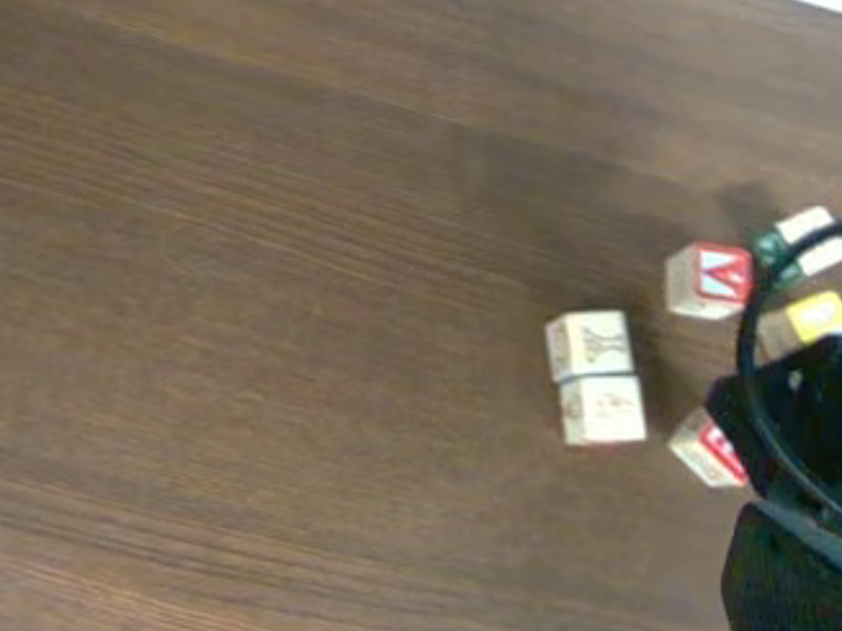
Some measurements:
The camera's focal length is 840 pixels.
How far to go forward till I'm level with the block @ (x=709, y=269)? 310 mm
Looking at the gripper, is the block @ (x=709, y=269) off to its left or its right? right
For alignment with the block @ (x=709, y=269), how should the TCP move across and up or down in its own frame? right 197 mm / down 120 mm
